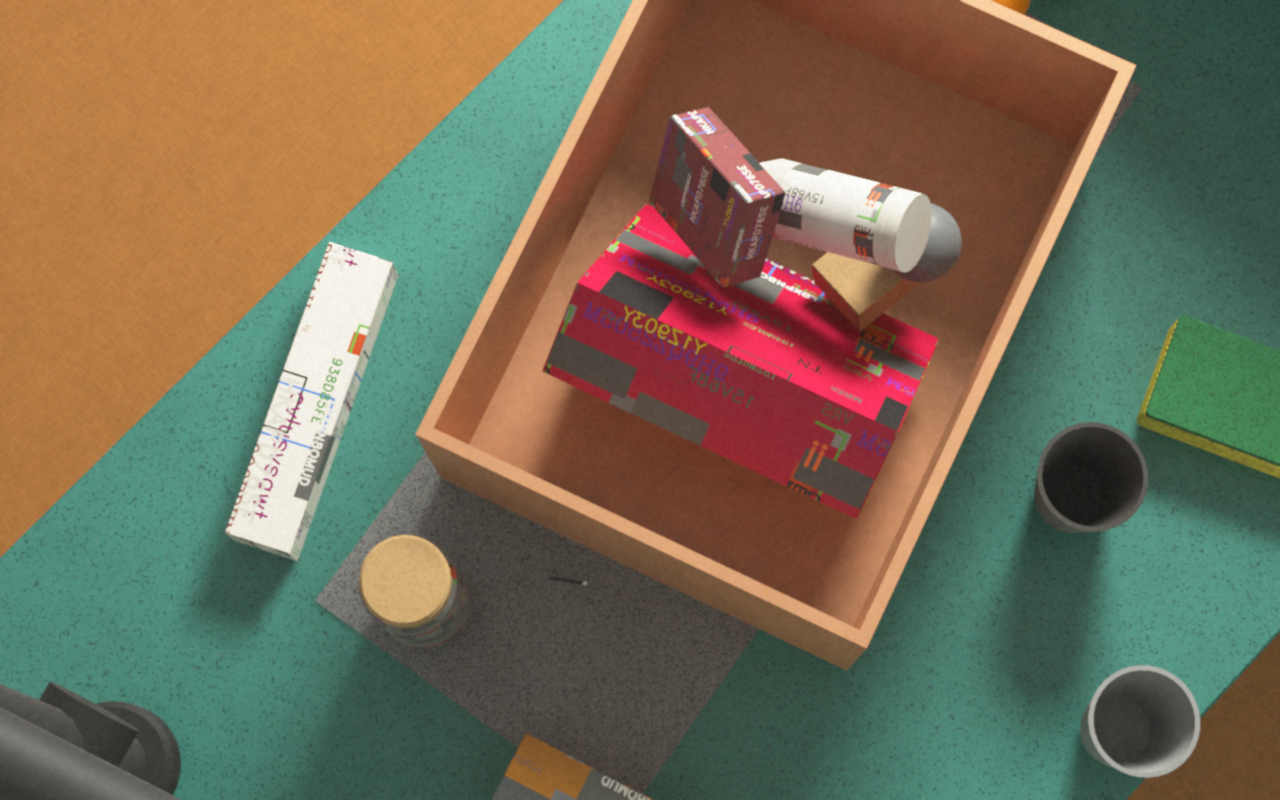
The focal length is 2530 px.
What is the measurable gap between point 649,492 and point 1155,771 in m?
0.377

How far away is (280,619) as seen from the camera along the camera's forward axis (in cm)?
168.5

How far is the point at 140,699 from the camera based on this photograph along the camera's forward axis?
1.676m

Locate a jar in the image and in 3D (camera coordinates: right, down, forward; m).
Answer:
[414, 591], at (-0.137, 0.117, 1.543)

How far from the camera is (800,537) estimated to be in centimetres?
168.7

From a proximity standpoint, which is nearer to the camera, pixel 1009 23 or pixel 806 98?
pixel 1009 23

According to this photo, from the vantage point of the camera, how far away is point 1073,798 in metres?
1.658

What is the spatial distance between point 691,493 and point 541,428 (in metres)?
0.110

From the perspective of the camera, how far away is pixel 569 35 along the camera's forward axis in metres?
1.757

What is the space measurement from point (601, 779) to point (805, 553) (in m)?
0.214

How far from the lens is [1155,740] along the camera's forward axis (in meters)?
1.646

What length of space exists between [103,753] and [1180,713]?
666 mm

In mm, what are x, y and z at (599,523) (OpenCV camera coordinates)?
(-24, 75, 1531)

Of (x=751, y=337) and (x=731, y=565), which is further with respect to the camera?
(x=731, y=565)

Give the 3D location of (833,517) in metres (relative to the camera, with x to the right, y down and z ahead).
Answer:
(0.129, 0.078, 1.689)

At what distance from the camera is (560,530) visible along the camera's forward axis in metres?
1.668

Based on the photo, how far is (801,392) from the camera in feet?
5.026

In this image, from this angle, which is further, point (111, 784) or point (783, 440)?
point (783, 440)
